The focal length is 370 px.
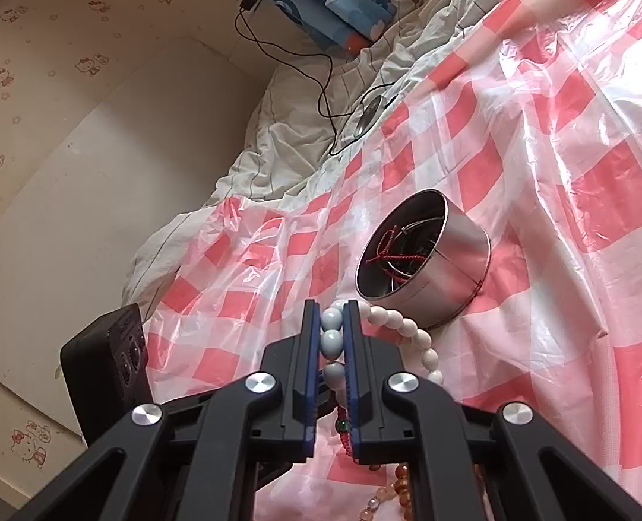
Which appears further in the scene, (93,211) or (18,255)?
(93,211)

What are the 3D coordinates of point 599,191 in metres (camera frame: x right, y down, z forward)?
(0.155, -0.034, 0.157)

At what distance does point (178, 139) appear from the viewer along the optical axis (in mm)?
1042

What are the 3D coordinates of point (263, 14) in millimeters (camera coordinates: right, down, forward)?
(-194, -793, 983)

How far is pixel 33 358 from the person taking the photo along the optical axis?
660 mm

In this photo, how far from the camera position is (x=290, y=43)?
0.99 metres

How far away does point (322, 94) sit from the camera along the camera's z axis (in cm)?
87.5

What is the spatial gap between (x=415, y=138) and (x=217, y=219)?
1.318 ft

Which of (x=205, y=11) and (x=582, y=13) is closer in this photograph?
(x=582, y=13)

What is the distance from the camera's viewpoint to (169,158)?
39.84 inches

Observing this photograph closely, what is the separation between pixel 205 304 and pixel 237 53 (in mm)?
1059

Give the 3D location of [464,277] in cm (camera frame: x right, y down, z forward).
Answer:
(9.5, 1.3, 23.0)

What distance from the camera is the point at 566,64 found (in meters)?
0.23

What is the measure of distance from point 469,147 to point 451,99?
0.346ft

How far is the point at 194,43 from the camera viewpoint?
118.0 cm

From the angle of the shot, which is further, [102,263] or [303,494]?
[102,263]

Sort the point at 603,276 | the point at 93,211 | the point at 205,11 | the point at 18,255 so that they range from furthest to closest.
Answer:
the point at 205,11
the point at 93,211
the point at 18,255
the point at 603,276

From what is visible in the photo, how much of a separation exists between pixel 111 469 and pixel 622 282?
0.20 m

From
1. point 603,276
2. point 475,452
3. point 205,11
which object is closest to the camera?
point 475,452

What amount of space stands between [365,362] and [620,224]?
155 millimetres

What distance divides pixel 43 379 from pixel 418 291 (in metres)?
0.90

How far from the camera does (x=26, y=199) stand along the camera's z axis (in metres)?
0.75

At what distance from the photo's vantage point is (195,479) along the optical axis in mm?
51
